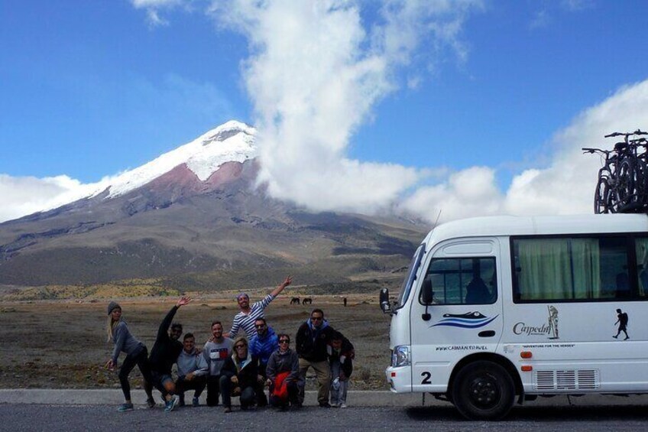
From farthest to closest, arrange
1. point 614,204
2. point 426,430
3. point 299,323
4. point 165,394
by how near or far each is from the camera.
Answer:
point 299,323
point 614,204
point 165,394
point 426,430

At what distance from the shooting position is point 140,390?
13.0 metres

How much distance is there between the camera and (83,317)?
154 ft

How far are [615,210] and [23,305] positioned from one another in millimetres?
71250

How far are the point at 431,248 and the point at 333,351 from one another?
2554mm

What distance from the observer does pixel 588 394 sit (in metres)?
10.8

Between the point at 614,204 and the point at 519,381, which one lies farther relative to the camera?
the point at 614,204

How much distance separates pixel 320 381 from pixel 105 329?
86.0 feet

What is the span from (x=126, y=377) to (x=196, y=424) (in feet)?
6.72

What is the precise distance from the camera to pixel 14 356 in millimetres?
21906

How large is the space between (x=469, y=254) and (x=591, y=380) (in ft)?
7.87

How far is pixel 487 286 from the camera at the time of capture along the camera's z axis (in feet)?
34.7

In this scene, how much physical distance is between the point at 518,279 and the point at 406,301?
1.62m

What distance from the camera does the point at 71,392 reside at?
1273 cm

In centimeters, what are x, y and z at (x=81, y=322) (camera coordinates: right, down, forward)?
(-1385, 606, 4209)

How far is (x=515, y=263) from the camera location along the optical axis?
1060 centimetres

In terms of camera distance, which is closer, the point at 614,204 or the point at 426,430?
the point at 426,430

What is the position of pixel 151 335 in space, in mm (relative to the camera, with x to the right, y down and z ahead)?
(-7231, 5003, 30953)

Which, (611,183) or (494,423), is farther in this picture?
(611,183)

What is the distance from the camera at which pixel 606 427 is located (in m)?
9.64

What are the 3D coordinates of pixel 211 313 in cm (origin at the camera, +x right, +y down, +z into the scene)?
(-755, 656, 4944)

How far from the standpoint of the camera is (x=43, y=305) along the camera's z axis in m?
73.8

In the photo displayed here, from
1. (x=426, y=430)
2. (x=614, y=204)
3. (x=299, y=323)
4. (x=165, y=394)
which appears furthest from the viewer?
(x=299, y=323)
